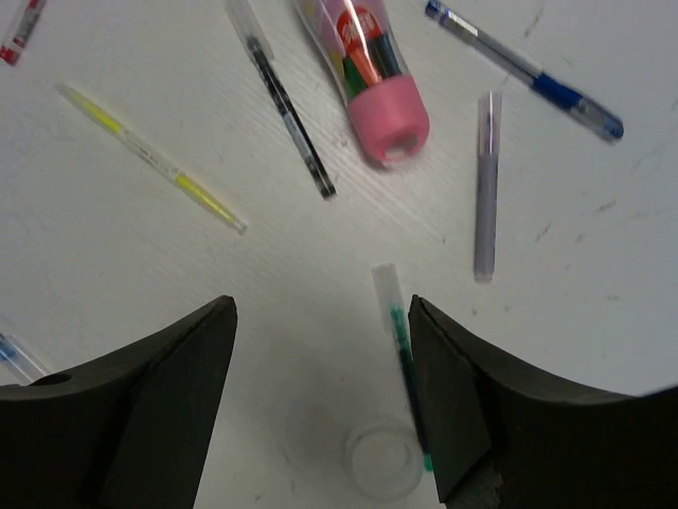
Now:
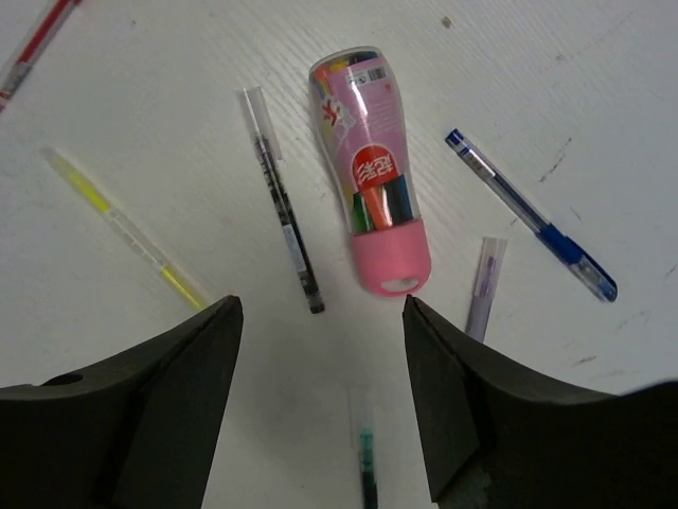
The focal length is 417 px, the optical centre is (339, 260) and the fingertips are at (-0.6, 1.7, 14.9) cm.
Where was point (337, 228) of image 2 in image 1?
[337, 115]
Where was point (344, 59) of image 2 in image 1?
out of view
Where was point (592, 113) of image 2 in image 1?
out of view
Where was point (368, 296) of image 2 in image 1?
[375, 173]
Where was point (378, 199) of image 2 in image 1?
[365, 59]
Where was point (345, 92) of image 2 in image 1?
out of view
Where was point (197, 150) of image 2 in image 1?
[194, 61]
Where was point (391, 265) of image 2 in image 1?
[388, 118]
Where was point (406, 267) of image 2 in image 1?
[404, 120]
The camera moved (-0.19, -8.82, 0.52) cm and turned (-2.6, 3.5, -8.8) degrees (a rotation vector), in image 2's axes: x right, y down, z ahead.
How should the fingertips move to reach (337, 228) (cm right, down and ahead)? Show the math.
Same point in image 1: (337, 115)
Lens distortion: small
Corrected for the turn = (337, 115) rotated by (2.6, -3.5, 8.8) degrees = (335, 93)
Disparity in y = 93 - 228 = -135 px
Pixels from centre = 93 - 260 = -167 px
Depth = (focal length * move down - pixels from centre * move ahead) / disparity = (417 * (-8.82) - (-167) * 0.52) / (-135) = (-3677.94 - (-86.84)) / (-135) = -3591.1 / (-135) = 26.6 cm
Right of the camera = (x - centre x) * depth / focal length = (337 - 339) * 26.6 / 417 = -0.1 cm
Down from the camera = (y - centre y) * depth / focal length = (228 - 260) * 26.6 / 417 = -2.0 cm
From the fingertips = (right, down, depth) - fingertips = (-0.1, -2.0, 26.6) - (-0.6, 1.7, 14.9) = (0.5, -3.7, 11.7) cm
Between the fingers? no
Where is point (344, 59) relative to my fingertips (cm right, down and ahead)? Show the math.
Same point in image 1: out of view, so can't triangulate
Depth by eye ≈ 20.9 cm
Right of the camera = (x - centre x) * depth / focal length = (344 - 339) * 20.9 / 417 = 0.3 cm
Down from the camera = (y - centre y) * depth / focal length = (59 - 260) * 20.9 / 417 = -10.1 cm
From the fingertips = (right, down, depth) - fingertips = (0.3, -10.1, 20.9) - (-0.6, 1.7, 14.9) = (0.9, -11.8, 6.0) cm
Between the fingers? no
